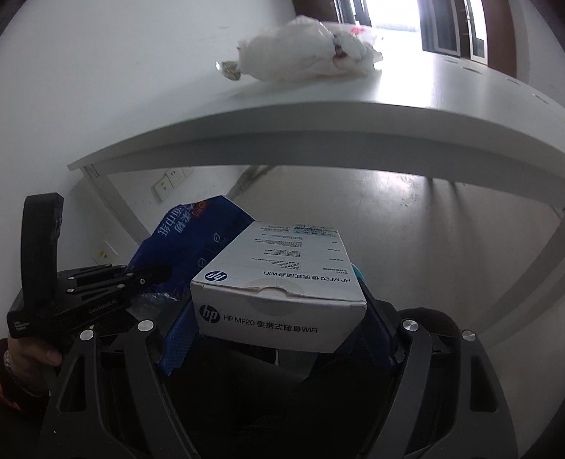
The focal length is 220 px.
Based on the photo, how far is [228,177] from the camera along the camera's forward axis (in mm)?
1247

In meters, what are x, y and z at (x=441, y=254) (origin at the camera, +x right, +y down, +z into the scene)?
(0.678, 0.109, 0.774)

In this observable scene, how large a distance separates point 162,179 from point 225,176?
435mm

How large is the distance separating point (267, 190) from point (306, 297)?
1264 millimetres

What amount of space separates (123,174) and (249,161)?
725mm

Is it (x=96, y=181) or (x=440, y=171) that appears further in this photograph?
(x=96, y=181)

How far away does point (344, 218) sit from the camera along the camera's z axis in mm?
1044

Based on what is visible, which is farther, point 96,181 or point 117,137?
point 96,181

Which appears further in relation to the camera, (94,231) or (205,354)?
(94,231)

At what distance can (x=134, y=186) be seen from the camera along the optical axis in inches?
28.28

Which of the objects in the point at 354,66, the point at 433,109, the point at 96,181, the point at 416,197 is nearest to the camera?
the point at 433,109

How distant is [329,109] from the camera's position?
12.9 centimetres

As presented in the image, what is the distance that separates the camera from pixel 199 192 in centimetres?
105.6

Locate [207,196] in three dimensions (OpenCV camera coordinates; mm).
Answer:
(-392, -172, 1118)

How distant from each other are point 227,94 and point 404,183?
1.178 meters

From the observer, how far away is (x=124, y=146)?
0.240 m

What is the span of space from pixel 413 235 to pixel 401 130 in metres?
0.919

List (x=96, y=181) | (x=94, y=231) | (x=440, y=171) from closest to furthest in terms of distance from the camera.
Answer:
(x=440, y=171) < (x=96, y=181) < (x=94, y=231)

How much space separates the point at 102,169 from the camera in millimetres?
375

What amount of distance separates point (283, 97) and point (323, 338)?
16.0cm

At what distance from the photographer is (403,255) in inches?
32.56

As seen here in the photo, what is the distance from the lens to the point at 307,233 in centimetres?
17.2

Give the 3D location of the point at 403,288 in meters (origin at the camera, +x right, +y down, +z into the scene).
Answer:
(0.454, 0.223, 0.732)
